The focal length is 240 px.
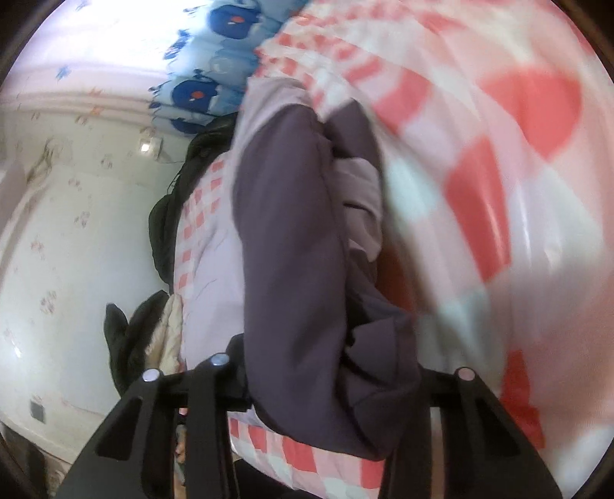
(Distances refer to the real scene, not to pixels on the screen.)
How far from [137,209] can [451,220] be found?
151.4cm

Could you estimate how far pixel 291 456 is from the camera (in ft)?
0.55

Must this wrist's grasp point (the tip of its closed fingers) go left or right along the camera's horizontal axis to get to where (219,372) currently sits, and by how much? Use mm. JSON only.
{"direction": "left", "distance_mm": 34}

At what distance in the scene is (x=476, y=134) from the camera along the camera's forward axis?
87 mm

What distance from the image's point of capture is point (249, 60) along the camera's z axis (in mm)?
735

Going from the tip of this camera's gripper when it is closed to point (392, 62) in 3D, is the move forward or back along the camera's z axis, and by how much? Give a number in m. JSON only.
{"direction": "forward", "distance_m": 0.027}

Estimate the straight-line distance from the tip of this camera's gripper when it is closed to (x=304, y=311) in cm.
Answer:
4.9

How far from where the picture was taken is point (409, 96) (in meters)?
0.14

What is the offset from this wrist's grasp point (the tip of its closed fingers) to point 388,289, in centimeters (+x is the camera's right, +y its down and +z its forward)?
(5.2, -1.5, 1.8)

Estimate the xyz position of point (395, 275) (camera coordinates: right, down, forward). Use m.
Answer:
(0.057, 0.012, 0.145)

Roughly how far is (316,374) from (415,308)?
0.264ft

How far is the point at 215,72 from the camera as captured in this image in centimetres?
73.1

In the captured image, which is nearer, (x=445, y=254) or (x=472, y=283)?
(x=472, y=283)

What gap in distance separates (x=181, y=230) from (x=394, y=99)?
3.239 ft

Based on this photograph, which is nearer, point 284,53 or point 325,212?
point 325,212

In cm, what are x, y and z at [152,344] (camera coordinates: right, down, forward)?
(-46.3, 26.2, 55.7)

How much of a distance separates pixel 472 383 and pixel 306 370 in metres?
0.06

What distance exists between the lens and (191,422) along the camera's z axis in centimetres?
5.0

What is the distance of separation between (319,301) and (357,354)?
0.078 feet

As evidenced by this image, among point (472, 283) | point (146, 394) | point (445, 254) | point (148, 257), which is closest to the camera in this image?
point (146, 394)

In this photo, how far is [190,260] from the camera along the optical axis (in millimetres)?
820

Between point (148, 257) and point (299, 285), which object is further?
point (148, 257)

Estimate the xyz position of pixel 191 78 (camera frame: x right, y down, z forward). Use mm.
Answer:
(-523, -804, 743)

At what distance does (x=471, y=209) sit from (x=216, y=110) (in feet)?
3.77

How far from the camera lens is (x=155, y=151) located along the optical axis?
1.05 meters

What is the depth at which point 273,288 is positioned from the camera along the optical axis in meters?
0.09

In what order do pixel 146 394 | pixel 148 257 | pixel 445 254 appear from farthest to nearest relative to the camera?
pixel 148 257 > pixel 445 254 > pixel 146 394
